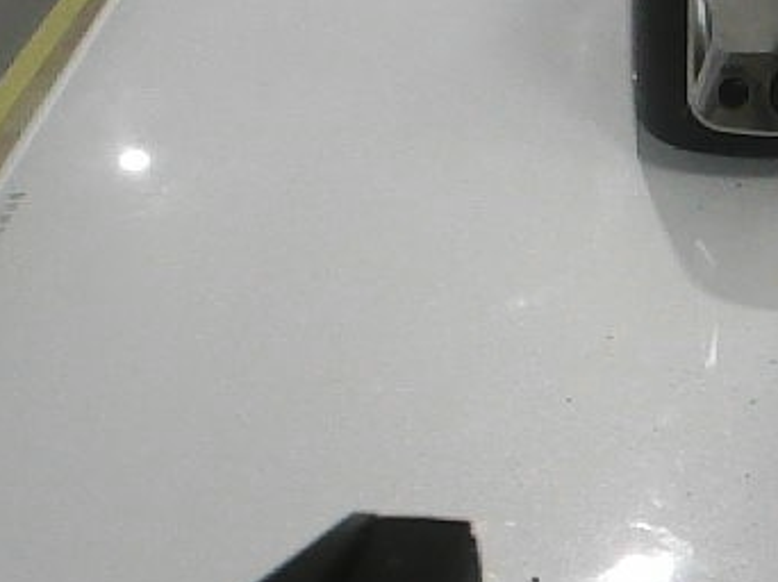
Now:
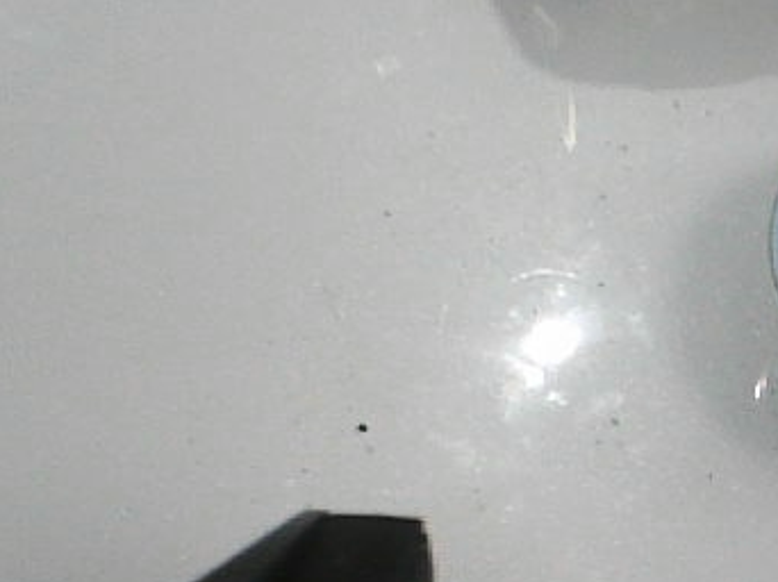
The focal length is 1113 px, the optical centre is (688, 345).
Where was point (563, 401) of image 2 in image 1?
[710, 574]
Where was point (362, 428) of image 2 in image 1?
[534, 580]
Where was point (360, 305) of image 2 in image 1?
[540, 475]
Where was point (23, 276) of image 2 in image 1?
[263, 427]
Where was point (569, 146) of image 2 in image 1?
[726, 356]
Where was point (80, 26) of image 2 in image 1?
[329, 230]
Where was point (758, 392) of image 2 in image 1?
out of view
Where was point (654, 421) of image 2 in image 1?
out of view
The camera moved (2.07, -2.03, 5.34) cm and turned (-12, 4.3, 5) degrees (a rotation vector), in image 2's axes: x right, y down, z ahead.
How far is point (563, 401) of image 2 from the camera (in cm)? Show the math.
Same point in image 1: (710, 574)
Lens distortion: small
Corrected for the turn = (710, 574) rotated by (12, -4.3, -5) degrees = (636, 339)
Disparity in x = 636 - 563 = 73 px
Pixels from centre = 636 - 688 = -52 px
Depth = (focal length * move right - pixels from centre * move ahead) / disparity = (1113 * 2.07 - (-52) * 5.34) / 73 = (2303.91 - (-277.68)) / 73 = 2581.59 / 73 = 35.4 cm
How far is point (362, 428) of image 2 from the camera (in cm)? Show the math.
Same point in image 1: (534, 580)
Lens distortion: small
Corrected for the turn = (534, 580) rotated by (12, -4.3, -5) degrees = (463, 361)
Disparity in x = 463 - 362 = 101 px
Pixels from centre = 463 - 688 = -225 px
Depth = (focal length * move right - pixels from centre * move ahead) / disparity = (1113 * 2.07 - (-225) * 5.34) / 101 = (2303.91 - (-1201.5)) / 101 = 3505.41 / 101 = 34.7 cm
